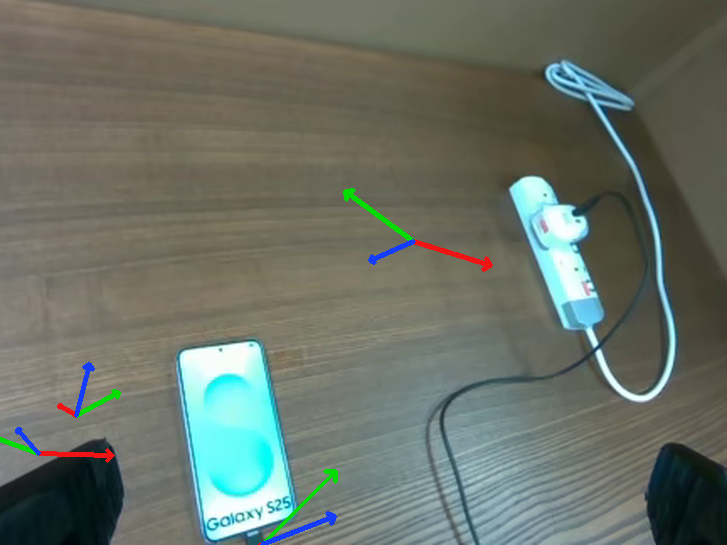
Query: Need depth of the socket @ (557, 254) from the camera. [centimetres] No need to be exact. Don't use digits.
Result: sixty-six centimetres
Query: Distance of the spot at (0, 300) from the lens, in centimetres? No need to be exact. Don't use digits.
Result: forty-one centimetres
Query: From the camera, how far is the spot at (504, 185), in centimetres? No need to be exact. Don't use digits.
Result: seventy-one centimetres
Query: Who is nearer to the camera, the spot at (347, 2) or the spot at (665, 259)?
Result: the spot at (347, 2)
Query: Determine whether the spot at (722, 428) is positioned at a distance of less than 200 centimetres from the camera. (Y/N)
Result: Y
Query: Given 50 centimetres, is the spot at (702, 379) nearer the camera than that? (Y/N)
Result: N
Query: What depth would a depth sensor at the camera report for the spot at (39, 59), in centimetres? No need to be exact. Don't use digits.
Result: fifty centimetres
